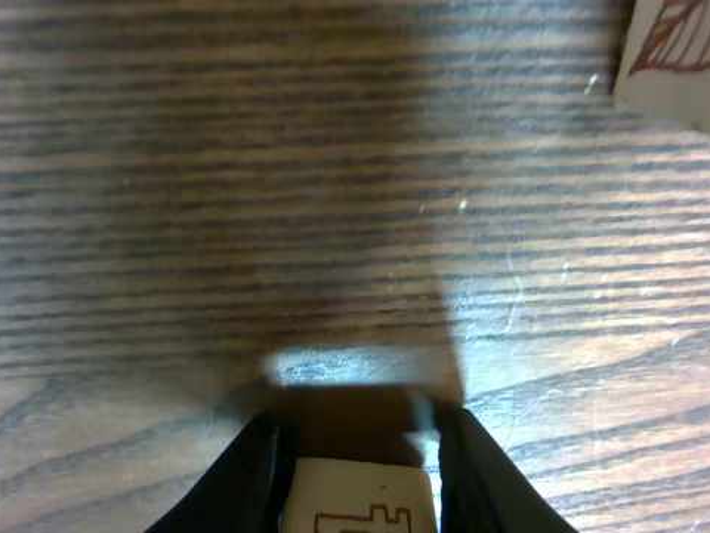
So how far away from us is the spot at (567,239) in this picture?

0.080 metres

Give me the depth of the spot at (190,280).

0.079 metres

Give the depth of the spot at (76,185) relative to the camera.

0.070 metres

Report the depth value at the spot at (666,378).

0.096 metres

